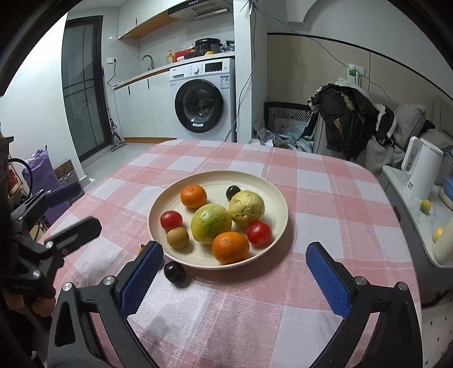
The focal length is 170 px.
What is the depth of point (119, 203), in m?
0.310
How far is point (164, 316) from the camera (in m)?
0.150
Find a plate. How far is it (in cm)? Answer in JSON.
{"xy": [197, 256], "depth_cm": 21.6}
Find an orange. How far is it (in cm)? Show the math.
Location: (230, 247)
Edges: (212, 251), (248, 243)
Size in pixels = sqrt((248 - 212)**2 + (251 - 243)**2) = 37 px
True size ~ 4.3 cm
Distance from the camera = focal length * true size / size in pixels = 170 * 4.3 / 37 = 19.8 cm
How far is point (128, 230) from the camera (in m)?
0.253
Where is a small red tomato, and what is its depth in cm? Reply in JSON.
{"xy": [170, 219], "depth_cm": 23.6}
